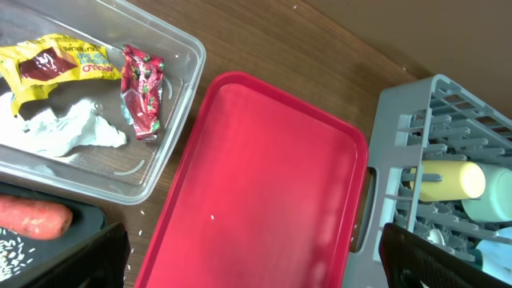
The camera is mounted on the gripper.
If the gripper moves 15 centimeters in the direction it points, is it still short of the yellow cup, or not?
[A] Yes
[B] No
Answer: [A]
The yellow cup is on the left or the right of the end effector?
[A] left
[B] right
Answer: [B]
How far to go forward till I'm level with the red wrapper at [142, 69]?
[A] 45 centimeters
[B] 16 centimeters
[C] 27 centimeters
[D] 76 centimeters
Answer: [C]
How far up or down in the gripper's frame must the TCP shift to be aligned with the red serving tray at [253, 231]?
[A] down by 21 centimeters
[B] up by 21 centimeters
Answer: [A]
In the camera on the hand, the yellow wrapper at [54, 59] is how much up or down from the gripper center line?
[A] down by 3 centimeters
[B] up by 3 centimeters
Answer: [B]
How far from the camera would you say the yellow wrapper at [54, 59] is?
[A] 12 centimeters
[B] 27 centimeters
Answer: [B]
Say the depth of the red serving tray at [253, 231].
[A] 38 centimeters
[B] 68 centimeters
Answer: [A]
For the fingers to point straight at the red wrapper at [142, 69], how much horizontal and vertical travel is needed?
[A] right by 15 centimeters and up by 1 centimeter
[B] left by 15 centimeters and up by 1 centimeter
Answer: [B]
